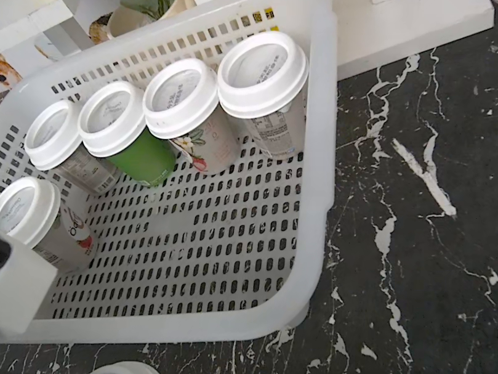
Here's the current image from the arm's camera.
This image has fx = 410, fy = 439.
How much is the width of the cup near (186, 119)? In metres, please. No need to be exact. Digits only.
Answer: 0.06
